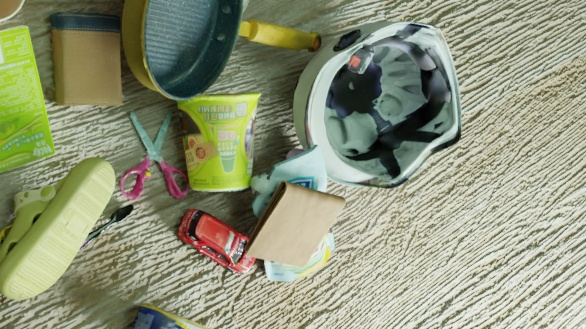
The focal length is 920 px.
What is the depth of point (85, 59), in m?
1.108
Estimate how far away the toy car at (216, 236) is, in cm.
120.0
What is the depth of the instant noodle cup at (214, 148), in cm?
118.1
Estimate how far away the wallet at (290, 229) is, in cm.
118.9
